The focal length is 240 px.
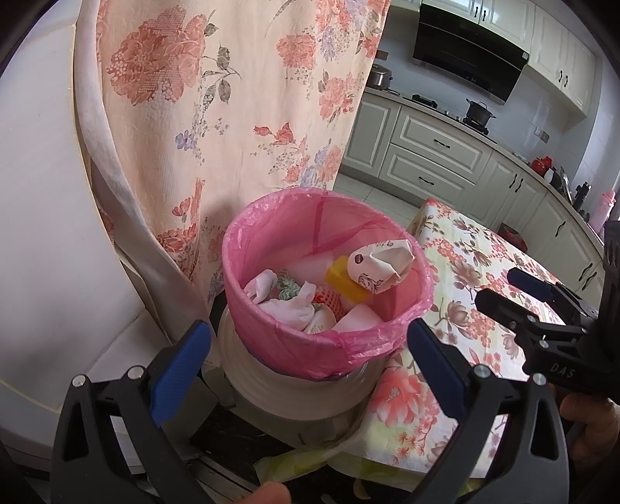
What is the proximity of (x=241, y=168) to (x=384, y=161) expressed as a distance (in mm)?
1645

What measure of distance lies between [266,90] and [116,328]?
1.223 ft

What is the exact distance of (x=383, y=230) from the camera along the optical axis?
331mm

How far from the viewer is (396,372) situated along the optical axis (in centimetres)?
24.7

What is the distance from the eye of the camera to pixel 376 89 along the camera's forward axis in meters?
1.398

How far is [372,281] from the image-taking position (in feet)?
0.904

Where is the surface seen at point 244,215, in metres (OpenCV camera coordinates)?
(-0.078, -0.048, 0.282)

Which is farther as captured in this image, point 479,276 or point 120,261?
point 479,276

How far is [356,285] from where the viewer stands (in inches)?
12.06

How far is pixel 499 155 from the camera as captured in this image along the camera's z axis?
119.5cm

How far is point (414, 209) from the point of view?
177.2 cm

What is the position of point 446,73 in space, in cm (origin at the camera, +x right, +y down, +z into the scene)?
(120.6, -158.7, 135.8)

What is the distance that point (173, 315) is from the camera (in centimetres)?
26.9

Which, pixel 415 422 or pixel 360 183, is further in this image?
pixel 360 183

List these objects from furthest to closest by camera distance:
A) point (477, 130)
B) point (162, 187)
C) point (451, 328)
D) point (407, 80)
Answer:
1. point (407, 80)
2. point (477, 130)
3. point (451, 328)
4. point (162, 187)

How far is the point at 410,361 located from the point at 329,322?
0.413ft

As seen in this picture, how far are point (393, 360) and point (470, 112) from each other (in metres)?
2.019

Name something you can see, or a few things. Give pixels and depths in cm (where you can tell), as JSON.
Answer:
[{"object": "crumpled paper cup", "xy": [378, 262], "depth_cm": 27.3}, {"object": "floral cloth", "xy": [217, 116], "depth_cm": 24.5}, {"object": "floral cover", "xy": [484, 271], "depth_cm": 40.4}, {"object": "yellow block", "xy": [343, 281], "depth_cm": 31.3}, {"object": "pink liner", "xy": [310, 349], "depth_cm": 18.6}, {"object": "white wall", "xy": [39, 233]}]
